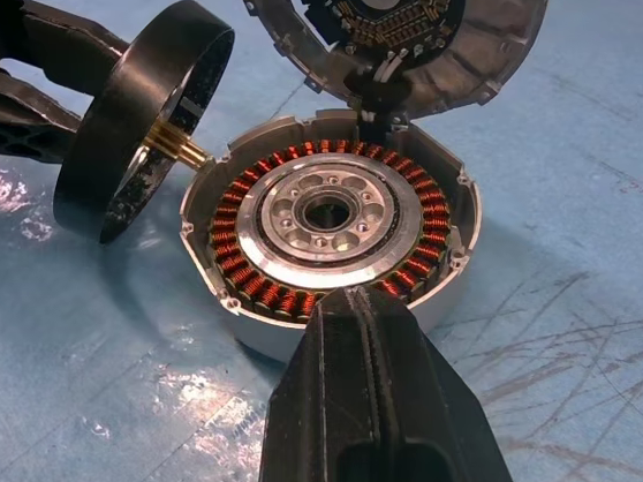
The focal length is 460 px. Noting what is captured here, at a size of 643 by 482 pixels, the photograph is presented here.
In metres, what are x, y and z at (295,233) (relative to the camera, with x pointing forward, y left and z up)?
(0.144, 0.008, 0.002)

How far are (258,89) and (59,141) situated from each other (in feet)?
0.417

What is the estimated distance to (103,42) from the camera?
0.161 metres

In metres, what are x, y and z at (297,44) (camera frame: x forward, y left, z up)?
(0.163, 0.009, 0.070)

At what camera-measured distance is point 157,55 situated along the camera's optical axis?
12.8 cm

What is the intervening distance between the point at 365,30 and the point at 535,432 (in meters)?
0.133

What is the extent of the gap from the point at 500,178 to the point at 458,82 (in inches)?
2.85

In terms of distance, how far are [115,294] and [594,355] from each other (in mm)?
167

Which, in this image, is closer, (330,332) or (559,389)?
(330,332)

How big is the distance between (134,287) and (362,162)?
97mm

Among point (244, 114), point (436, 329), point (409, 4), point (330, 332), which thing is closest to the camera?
point (330, 332)

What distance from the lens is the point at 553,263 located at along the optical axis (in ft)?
0.565

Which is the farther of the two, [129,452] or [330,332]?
[129,452]

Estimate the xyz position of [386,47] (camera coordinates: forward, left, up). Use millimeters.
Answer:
(145, -20, 61)

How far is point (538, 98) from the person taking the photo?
233mm

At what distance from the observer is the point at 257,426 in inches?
5.43

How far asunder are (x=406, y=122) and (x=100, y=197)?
0.339 feet

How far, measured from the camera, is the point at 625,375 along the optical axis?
5.74 inches

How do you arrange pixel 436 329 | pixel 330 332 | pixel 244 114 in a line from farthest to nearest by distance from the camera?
1. pixel 244 114
2. pixel 436 329
3. pixel 330 332

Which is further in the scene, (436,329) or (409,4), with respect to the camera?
(436,329)

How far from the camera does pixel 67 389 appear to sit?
144 millimetres

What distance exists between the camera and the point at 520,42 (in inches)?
4.80

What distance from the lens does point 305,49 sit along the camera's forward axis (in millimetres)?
162
